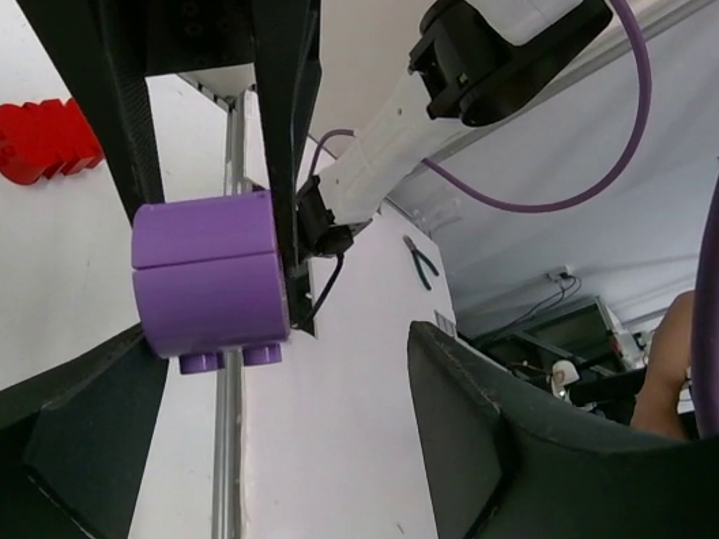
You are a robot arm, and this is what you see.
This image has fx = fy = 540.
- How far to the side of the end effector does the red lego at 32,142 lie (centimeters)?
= left 23.2
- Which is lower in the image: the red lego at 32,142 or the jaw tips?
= the jaw tips
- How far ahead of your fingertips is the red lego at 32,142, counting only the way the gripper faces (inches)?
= 11.5
